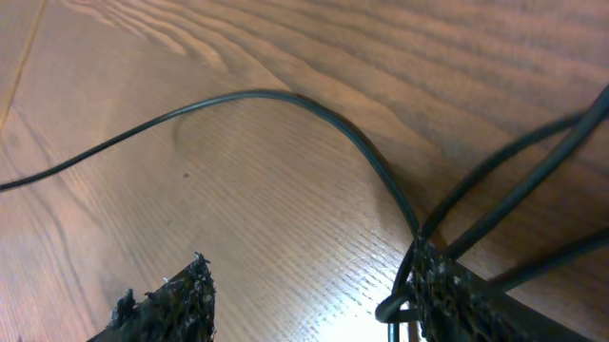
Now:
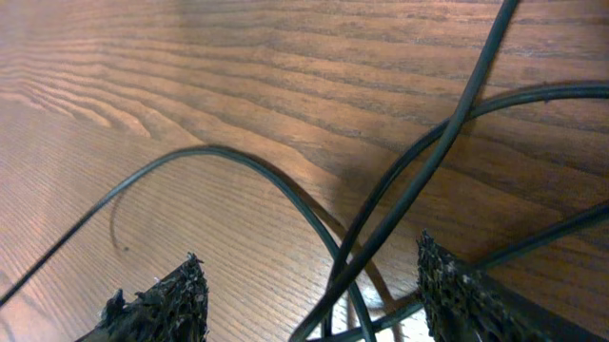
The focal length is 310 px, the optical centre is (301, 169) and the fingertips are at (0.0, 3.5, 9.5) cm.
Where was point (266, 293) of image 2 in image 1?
[330, 242]
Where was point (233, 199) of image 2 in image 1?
[310, 148]
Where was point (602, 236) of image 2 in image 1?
out of view
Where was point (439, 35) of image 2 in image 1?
[590, 13]
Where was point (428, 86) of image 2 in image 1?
[561, 68]
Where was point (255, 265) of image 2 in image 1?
[322, 214]
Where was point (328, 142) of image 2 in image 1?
[428, 108]
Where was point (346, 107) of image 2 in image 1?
[457, 76]
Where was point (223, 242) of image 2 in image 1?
[291, 187]
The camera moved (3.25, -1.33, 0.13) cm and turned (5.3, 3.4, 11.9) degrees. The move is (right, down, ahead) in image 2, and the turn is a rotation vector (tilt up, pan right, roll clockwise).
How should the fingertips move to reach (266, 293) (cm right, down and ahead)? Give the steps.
Match in image 1: (330, 242)
Lens distortion: small
Without the rotation = (330, 242) rotated by (-5.3, -3.4, -11.9) degrees = (330, 266)
Disparity in x = 330 - 266 = 64 px
Pixels from centre = 330 - 301 = 29 px
Depth = (focal length × move right - pixels from centre × move ahead) / disparity = (310 × 3.25 - 29 × 0.13) / 64 = (1007.5 - 3.77) / 64 = 1003.73 / 64 = 15.7 cm
Right of the camera = (x - centre x) × depth / focal length = (266 - 301) × 15.7 / 310 = -1.8 cm
Down from the camera = (y - centre y) × depth / focal length = (293 - 169) × 15.7 / 310 = 6.3 cm
From the fingertips = (right, down, depth) - fingertips = (-1.8, 6.3, 15.7) - (0.0, 3.5, 9.5) = (-1.8, 2.8, 6.2) cm
Would the fingertips close on that exact spot? no
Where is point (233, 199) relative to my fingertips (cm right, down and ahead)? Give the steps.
Match in image 1: (310, 148)
Lens distortion: small
Without the rotation = (310, 148) rotated by (-5.3, -3.4, -11.9) degrees = (290, 177)
Disparity in x = 290 - 233 = 57 px
Pixels from centre = 290 - 301 = -11 px
Depth = (focal length × move right - pixels from centre × move ahead) / disparity = (310 × 3.25 - (-11) × 0.13) / 57 = (1007.5 - (-1.43)) / 57 = 1008.93 / 57 = 17.7 cm
Right of the camera = (x - centre x) × depth / focal length = (233 - 301) × 17.7 / 310 = -3.9 cm
Down from the camera = (y - centre y) × depth / focal length = (199 - 169) × 17.7 / 310 = 1.7 cm
From the fingertips = (right, down, depth) - fingertips = (-3.9, 1.7, 17.7) - (0.0, 3.5, 9.5) = (-3.9, -1.8, 8.2) cm
Would the fingertips close on that exact spot? no
